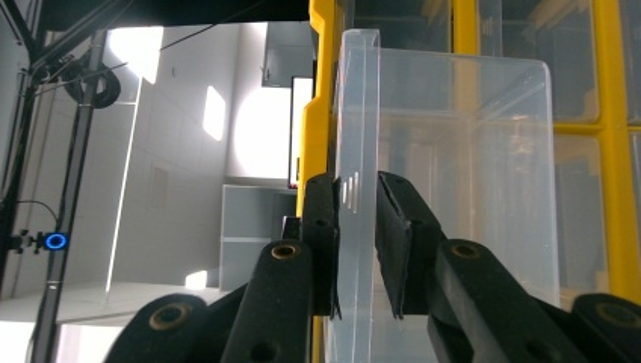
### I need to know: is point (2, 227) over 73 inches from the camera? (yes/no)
No.

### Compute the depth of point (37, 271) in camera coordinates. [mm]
1882 millimeters.

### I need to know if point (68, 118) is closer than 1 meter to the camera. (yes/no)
No.

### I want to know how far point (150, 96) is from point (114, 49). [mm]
1134 millimeters.

